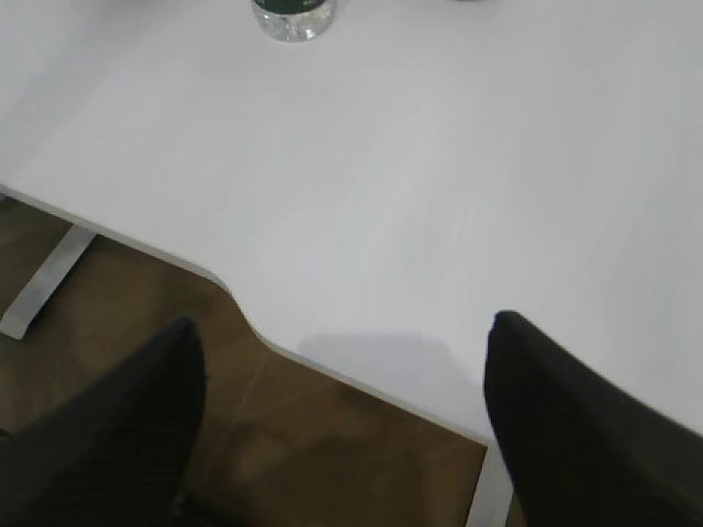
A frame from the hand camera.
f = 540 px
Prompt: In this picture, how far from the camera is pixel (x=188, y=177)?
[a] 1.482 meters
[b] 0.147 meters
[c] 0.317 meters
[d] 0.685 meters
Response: [c]

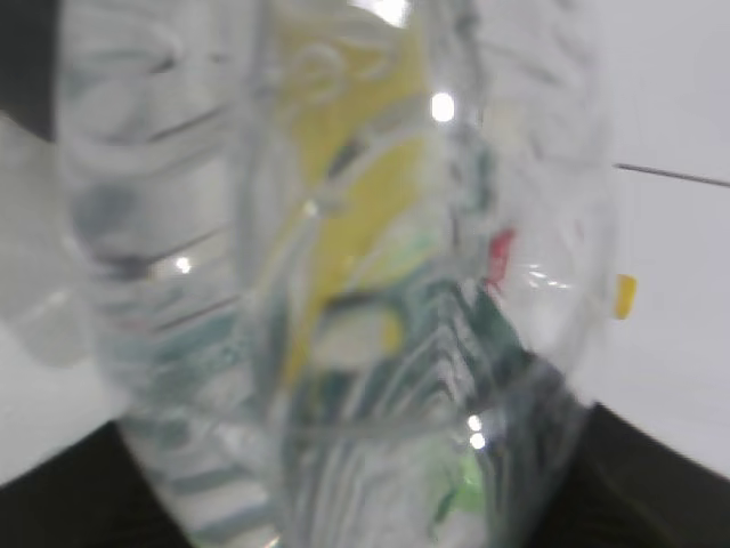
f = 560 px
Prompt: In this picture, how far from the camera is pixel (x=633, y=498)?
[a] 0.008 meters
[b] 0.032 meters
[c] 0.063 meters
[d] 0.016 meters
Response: [c]

